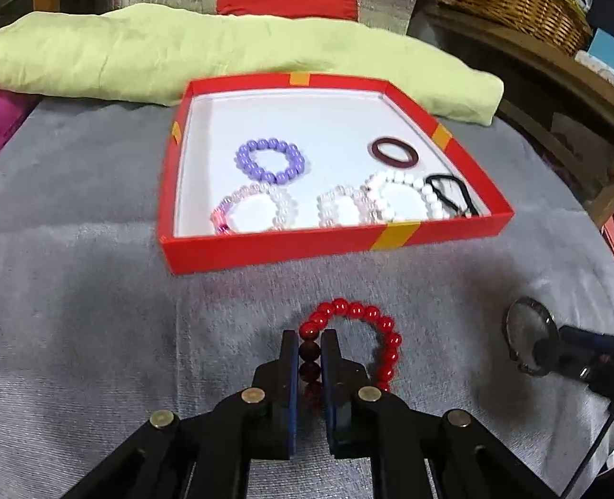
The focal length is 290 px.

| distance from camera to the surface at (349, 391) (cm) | 8.0 |
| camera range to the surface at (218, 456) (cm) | 5.1 |
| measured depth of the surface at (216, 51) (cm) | 28.6 |
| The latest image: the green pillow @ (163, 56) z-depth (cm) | 25.9 |
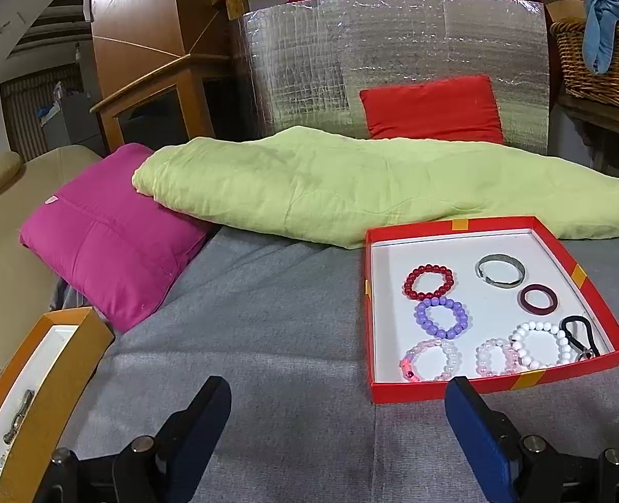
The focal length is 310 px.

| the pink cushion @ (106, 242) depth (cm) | 43.7 |
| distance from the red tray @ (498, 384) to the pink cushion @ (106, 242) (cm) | 55.7 |
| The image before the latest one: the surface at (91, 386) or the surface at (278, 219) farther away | surface at (278, 219) |
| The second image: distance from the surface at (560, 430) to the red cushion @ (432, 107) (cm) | 87.4 |
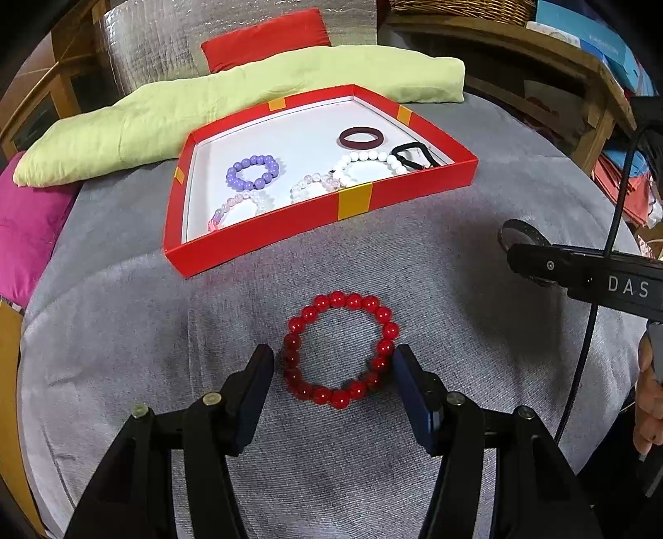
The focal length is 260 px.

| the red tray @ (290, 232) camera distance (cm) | 17.5 |
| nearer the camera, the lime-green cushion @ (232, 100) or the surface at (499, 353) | surface at (499, 353) |
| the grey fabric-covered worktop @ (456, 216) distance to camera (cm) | 17.9 |
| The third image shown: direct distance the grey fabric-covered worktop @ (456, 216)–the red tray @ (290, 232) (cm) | 12.9 |
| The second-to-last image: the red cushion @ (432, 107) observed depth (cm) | 80.2 |
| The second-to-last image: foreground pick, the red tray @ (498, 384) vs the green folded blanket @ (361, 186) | red tray |
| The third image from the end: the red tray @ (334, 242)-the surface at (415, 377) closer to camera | surface at (415, 377) |
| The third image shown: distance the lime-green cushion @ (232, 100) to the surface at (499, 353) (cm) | 42.8 |
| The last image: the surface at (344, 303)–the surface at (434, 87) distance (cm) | 45.3 |
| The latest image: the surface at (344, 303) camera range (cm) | 14.3 |
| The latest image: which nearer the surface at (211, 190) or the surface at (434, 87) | surface at (211, 190) |
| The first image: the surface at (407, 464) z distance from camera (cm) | 4.9 |
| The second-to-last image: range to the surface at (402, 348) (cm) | 27.9 |
